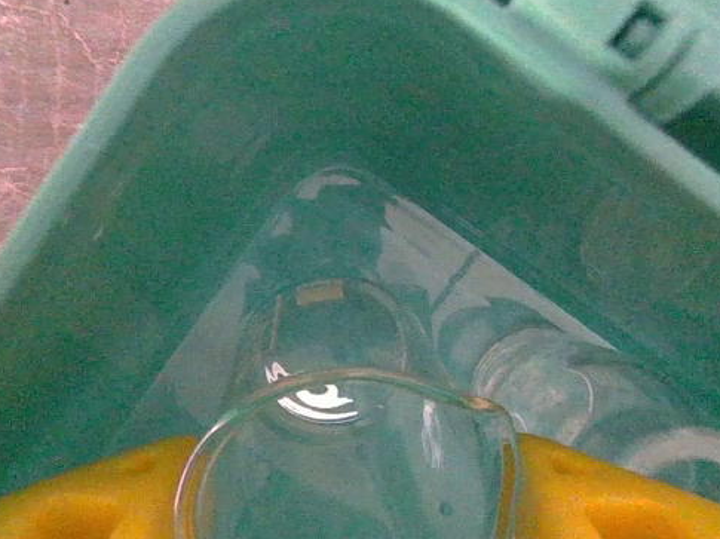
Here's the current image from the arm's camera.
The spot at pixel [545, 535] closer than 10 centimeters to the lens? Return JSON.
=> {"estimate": true}
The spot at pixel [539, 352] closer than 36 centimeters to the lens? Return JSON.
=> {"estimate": true}
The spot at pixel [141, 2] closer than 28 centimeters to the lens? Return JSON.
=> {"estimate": true}
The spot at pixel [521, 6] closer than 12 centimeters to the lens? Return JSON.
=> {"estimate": true}
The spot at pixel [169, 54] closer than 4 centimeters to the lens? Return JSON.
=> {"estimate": false}
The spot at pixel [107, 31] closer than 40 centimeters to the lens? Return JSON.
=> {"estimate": true}
